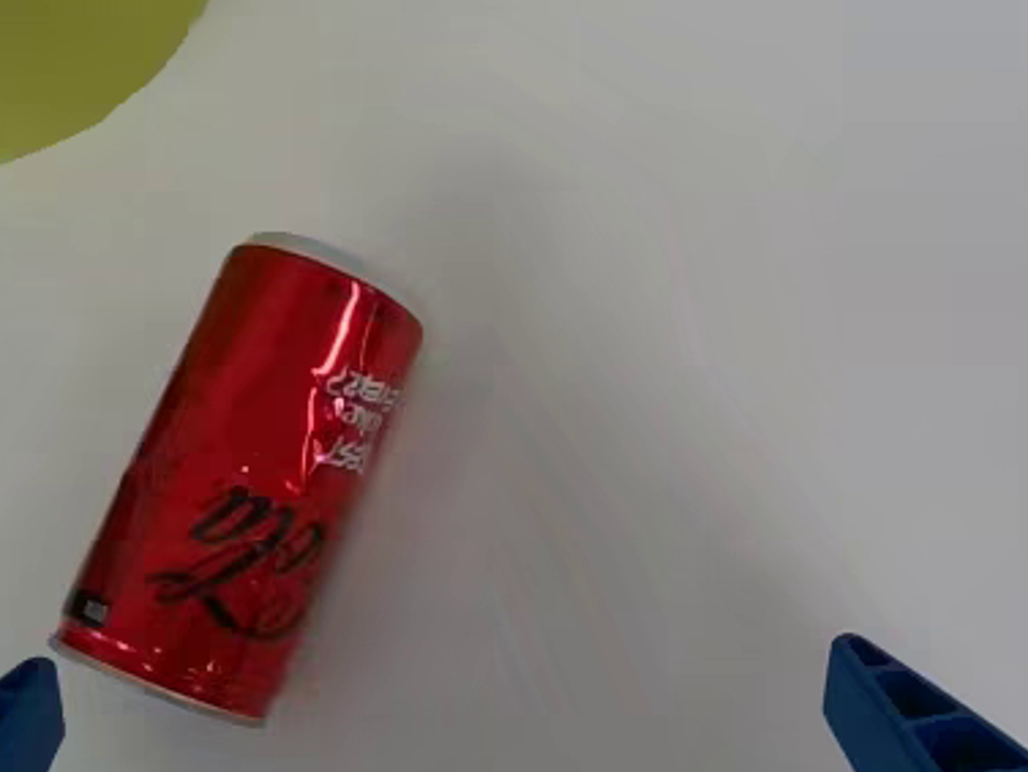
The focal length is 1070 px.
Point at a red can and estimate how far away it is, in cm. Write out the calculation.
Location: (224, 525)
Endpoints: (148, 426), (347, 515)
Size in the image = √((347 − 148)² + (515 − 426)²) = 218 px
Real size ≈ 4.9 cm
Depth = focal length × real size ÷ size in the image = 1070 × 4.9 ÷ 218 = 24.1 cm
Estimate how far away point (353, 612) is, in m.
0.264
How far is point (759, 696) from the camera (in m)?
0.238
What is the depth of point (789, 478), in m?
0.254
